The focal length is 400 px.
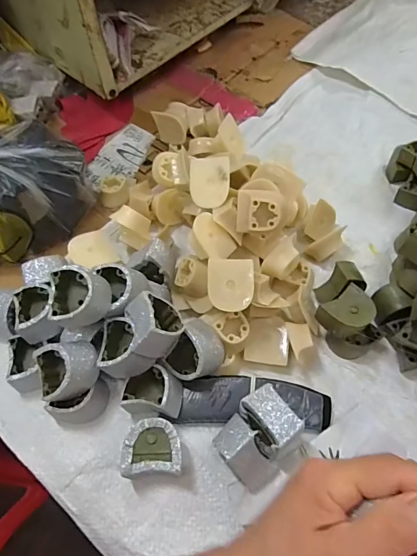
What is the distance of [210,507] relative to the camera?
334 millimetres

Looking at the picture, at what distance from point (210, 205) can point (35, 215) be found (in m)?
0.191

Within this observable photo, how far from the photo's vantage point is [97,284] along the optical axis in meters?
0.347

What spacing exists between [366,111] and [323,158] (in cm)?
11.4

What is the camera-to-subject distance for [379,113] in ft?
1.849

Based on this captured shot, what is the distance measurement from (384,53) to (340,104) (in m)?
0.150

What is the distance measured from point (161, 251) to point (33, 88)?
34.7cm

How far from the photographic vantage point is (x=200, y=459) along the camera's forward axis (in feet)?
1.159

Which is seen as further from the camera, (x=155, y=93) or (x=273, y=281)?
(x=155, y=93)

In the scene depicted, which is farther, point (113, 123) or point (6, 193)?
point (113, 123)

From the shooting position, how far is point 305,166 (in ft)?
1.715

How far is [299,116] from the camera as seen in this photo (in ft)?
1.882

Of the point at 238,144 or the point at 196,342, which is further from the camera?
the point at 238,144

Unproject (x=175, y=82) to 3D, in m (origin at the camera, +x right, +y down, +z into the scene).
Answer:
(-0.051, -0.302, 0.611)

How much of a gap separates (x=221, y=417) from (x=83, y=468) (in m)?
0.129

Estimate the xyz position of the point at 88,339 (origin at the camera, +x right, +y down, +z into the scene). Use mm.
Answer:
(-112, 57, 369)

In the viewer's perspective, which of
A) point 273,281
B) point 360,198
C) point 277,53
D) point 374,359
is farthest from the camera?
point 277,53

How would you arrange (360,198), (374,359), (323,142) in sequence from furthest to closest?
1. (323,142)
2. (360,198)
3. (374,359)

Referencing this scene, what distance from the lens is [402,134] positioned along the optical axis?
0.539 metres

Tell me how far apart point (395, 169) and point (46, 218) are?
422 millimetres

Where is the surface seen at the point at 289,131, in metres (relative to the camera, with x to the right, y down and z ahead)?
(0.114, -0.206, 0.559)

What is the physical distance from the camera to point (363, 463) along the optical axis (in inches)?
8.45

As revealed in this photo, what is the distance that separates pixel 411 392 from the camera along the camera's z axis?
1.236 ft
